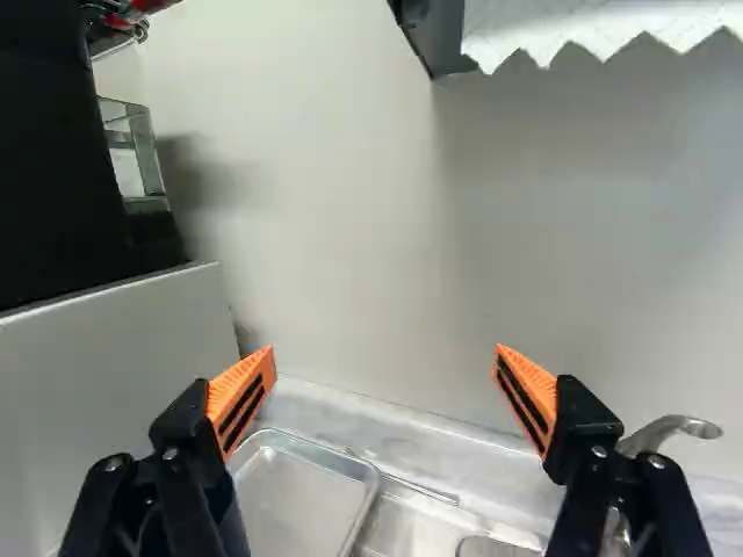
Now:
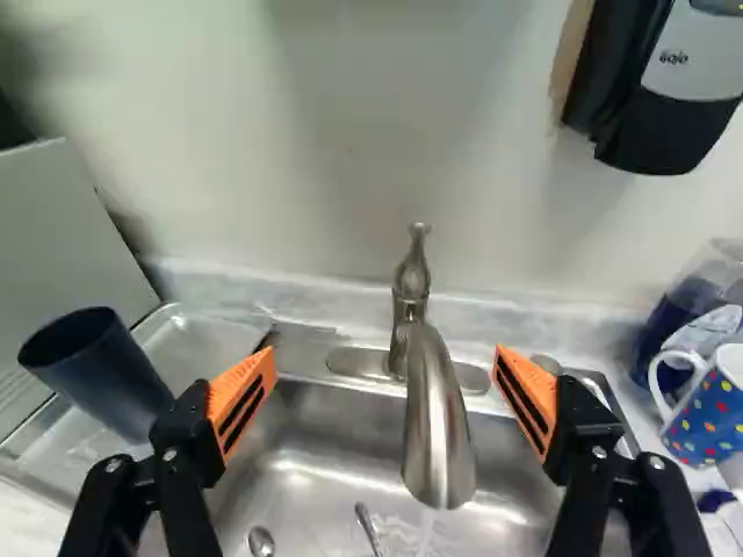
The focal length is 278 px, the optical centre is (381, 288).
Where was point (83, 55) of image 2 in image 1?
[250, 189]
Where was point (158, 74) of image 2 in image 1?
[317, 209]
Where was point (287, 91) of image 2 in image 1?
[449, 227]
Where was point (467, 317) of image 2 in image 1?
hidden
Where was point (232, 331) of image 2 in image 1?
[329, 480]
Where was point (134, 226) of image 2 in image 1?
[248, 339]
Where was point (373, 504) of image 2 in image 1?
out of view
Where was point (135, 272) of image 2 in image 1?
hidden
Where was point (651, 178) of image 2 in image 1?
out of view
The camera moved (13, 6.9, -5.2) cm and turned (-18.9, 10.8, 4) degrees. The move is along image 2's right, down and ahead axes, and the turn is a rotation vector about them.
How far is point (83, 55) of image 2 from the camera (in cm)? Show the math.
Same point in image 1: (250, 189)
Lens distortion: too large to triangulate
Depth ≈ 35.8 cm
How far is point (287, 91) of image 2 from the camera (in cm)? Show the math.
Same point in image 1: (449, 227)
Lens distortion: small
Corrected for the turn = (449, 227) rotated by (18.9, -10.8, -4) degrees = (392, 119)
Disparity in x = 392 - 287 = 105 px
Pixels from centre = 392 - 381 = 11 px
Depth = (focal length * move right - pixels from centre * move ahead) / disparity = (278 * 13 - 11 * (-5.2)) / 105 = (3614 - (-57.2)) / 105 = 3671.2 / 105 = 35.0 cm
